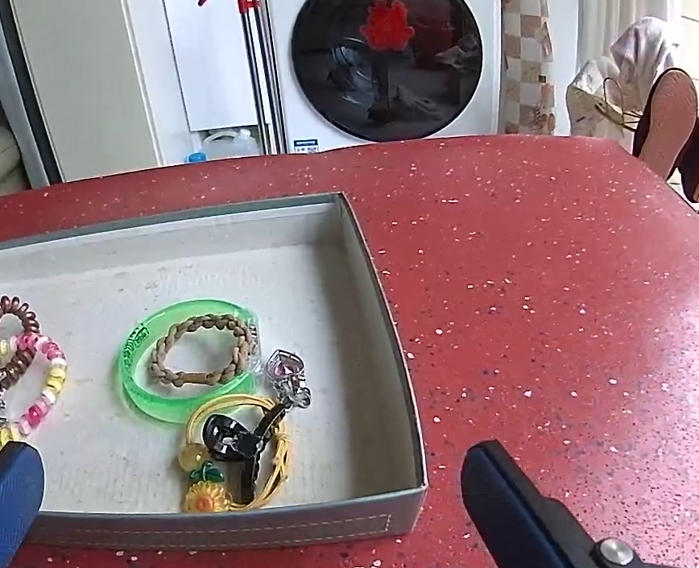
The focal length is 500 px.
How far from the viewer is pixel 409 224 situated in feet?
1.153

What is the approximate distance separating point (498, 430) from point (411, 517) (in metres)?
0.069

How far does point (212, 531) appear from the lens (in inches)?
5.88

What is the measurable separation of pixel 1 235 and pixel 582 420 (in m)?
0.478

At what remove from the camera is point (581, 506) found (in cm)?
17.8

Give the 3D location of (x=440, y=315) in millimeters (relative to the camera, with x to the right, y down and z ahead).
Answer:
(51, 17, 273)

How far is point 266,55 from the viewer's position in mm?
986

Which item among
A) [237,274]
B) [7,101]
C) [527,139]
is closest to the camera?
[237,274]

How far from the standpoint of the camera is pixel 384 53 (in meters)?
1.165

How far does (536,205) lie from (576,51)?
1.268 meters

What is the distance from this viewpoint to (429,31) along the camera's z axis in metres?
1.133

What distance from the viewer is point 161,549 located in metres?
0.161

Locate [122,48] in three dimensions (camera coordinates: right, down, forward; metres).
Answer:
(-0.440, -0.491, 0.853)

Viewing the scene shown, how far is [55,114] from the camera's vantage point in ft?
3.009

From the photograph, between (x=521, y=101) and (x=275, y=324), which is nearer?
(x=275, y=324)

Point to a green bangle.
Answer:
[150,400]

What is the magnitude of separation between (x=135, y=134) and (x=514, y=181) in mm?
863

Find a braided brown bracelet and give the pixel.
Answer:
(202, 360)

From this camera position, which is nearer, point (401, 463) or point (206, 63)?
point (401, 463)
